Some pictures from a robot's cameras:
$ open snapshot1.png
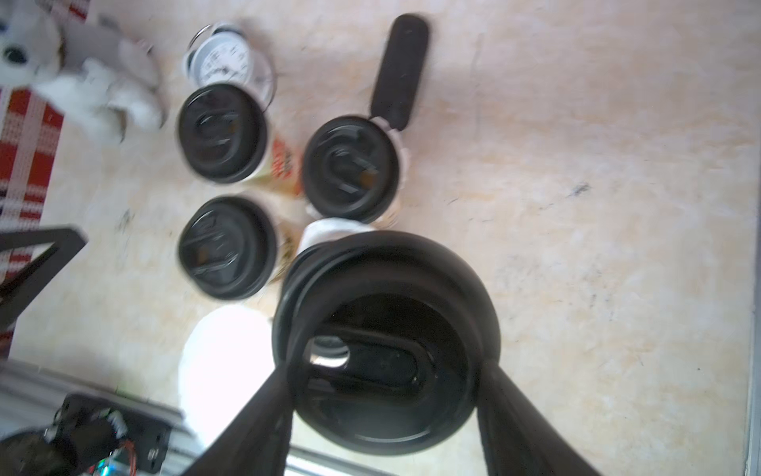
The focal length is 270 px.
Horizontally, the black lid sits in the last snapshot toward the left.
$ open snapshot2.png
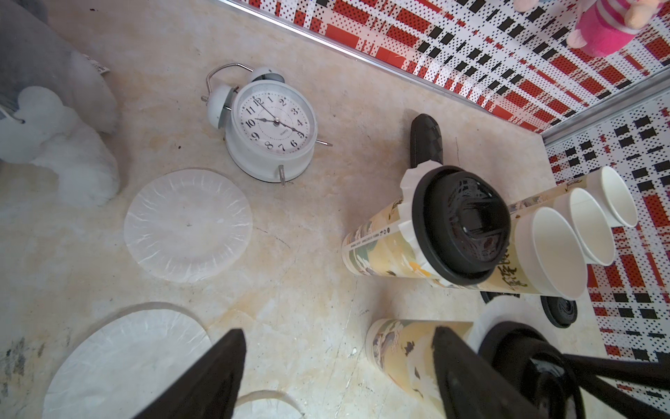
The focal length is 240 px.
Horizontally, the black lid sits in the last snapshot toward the right.
